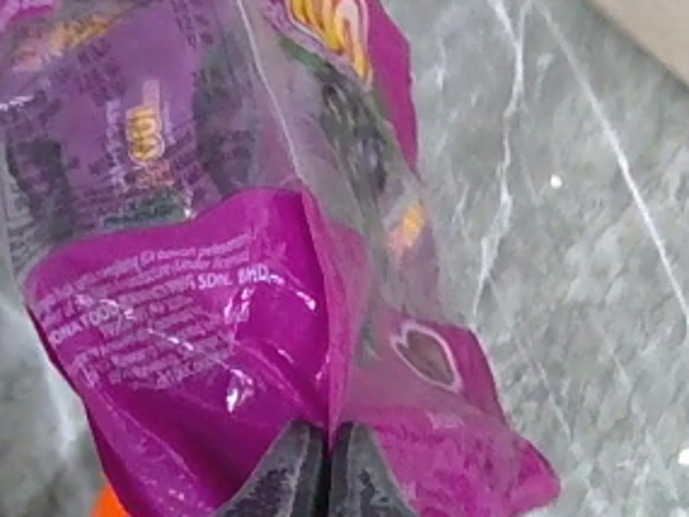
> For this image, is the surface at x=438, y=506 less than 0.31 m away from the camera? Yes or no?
Yes.
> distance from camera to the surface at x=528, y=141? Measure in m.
0.408 m.
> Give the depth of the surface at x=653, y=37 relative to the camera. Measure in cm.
39.9 cm.
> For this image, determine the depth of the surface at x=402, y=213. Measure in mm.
200 mm.
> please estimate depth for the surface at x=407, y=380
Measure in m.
0.174 m.
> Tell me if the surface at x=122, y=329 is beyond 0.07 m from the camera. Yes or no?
Yes.
